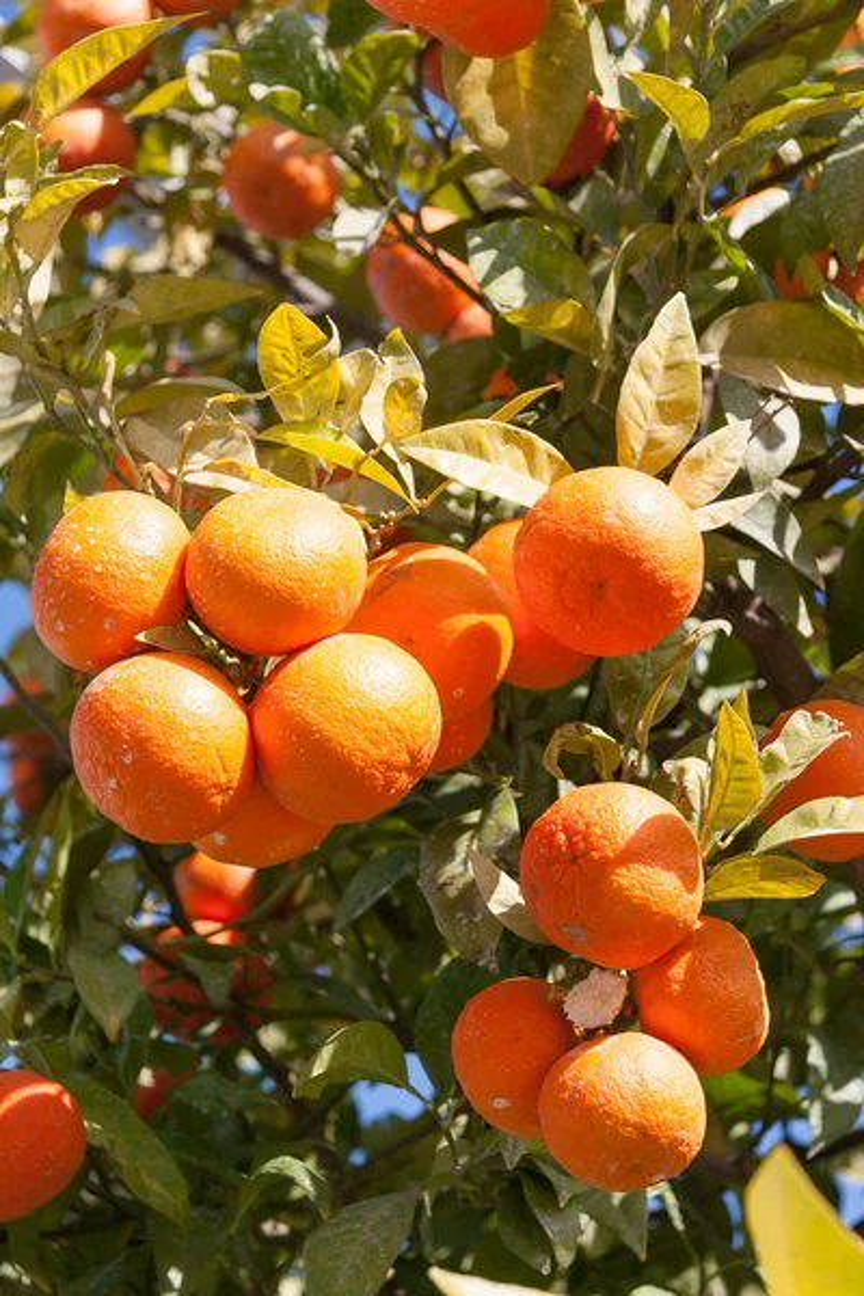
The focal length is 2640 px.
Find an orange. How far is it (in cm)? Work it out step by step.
Location: (612, 875)
Opposite edges: (549, 808), (675, 942)
Size in pixels = sqrt((675 - 549)^2 + (942 - 808)^2) = 184 px
True size ≈ 7.0 cm
Distance from the camera = focal length * true size / size in pixels = 2640 * 7.0 / 184 = 100.4 cm
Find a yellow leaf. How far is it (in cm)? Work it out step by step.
Location: (659, 394)
Opposite edges: (644, 471), (681, 294)
Size in pixels = sqrt((681 - 644)^2 + (471 - 294)^2) = 181 px
True size ≈ 7.6 cm
Distance from the camera = focal length * true size / size in pixels = 2640 * 7.6 / 181 = 110.9 cm
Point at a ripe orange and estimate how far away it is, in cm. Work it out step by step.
Location: (163, 746)
Opposite edges: (117, 664), (208, 832)
Size in pixels = sqrt((208 - 117)^2 + (832 - 664)^2) = 191 px
True size ≈ 7.2 cm
Distance from the camera = focal length * true size / size in pixels = 2640 * 7.2 / 191 = 99.5 cm
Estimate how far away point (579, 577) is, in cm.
103.5
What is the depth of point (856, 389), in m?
1.201
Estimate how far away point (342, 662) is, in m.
1.005
